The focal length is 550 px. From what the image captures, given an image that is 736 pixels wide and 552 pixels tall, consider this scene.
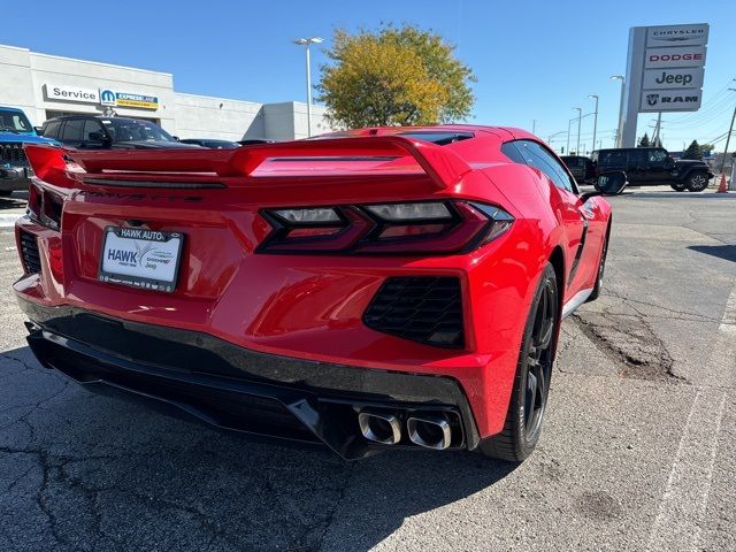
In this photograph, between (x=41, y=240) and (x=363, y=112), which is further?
(x=363, y=112)

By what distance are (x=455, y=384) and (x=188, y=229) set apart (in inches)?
38.9

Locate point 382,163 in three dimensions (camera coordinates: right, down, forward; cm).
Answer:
(5, -37, 182)

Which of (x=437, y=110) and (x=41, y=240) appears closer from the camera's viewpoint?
(x=41, y=240)

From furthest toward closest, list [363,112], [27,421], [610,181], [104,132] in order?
[363,112]
[104,132]
[610,181]
[27,421]

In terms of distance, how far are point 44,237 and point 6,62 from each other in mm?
29938

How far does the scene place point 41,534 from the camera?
1.87 m

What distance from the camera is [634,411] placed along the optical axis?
2.80 metres

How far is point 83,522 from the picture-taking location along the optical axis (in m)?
1.93

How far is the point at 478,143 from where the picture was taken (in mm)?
2416

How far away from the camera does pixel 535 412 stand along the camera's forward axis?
2.39m

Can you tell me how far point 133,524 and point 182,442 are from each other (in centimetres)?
58

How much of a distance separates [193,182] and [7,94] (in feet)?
99.7

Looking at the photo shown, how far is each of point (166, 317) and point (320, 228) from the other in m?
0.60

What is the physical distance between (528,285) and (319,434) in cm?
85

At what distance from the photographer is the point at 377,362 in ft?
5.15

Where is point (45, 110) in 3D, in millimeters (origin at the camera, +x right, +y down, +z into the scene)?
(-16624, -8505, 28156)

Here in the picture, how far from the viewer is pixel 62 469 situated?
2256 millimetres

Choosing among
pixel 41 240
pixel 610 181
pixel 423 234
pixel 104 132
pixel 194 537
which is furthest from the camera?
pixel 104 132

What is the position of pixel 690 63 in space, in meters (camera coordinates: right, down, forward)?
(18.41, -12.11, 31.19)

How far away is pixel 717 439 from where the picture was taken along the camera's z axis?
2.49 meters

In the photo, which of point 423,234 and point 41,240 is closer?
point 423,234

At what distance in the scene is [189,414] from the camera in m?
1.88
